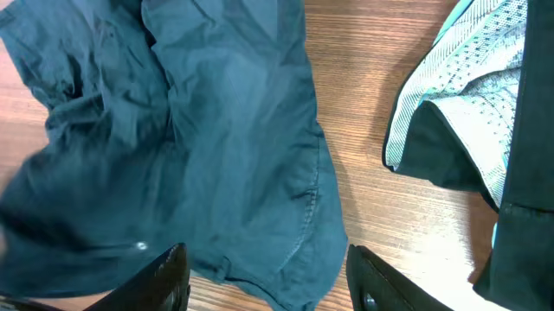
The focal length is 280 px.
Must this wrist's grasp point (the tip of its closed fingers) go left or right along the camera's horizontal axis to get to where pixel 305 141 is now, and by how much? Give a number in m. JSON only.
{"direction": "right", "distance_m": 0.033}

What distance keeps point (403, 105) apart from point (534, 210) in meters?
0.131

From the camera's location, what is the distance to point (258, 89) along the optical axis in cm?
28.6

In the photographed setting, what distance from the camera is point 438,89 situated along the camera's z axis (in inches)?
9.31

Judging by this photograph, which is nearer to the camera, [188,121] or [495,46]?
[495,46]

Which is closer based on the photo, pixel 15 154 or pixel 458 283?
pixel 458 283

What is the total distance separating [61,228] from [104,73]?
0.202 m

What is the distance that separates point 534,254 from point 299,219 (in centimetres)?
20.9

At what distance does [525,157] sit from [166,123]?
34.7 centimetres

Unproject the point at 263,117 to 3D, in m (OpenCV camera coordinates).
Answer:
(-0.011, -0.039, 0.291)

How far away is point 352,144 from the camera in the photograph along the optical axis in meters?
0.304

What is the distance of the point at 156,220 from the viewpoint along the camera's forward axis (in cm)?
35.5

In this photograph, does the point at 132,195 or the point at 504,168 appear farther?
the point at 132,195

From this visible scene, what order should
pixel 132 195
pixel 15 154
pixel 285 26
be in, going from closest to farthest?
pixel 285 26 → pixel 132 195 → pixel 15 154

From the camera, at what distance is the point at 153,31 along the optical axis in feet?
1.005

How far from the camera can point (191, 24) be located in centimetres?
29.4

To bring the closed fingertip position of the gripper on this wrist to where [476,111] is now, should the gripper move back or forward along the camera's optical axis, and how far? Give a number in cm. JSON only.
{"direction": "forward", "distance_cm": 12.5}

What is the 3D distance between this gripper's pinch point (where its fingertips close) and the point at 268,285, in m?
0.274

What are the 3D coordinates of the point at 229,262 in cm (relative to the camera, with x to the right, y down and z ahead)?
(-5.5, 13.4, 34.7)

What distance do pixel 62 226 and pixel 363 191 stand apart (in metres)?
0.371

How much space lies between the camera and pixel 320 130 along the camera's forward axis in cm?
29.5

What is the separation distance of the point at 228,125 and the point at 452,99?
0.213m

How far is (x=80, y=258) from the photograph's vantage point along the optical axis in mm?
360

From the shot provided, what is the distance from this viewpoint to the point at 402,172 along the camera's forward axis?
0.853 ft

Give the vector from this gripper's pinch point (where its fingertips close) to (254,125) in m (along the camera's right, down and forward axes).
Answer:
(-0.020, -0.065, 0.201)

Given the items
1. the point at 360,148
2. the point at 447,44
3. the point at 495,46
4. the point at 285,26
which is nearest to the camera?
the point at 495,46

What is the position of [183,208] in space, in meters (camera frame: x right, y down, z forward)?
(-0.113, 0.067, 0.346)
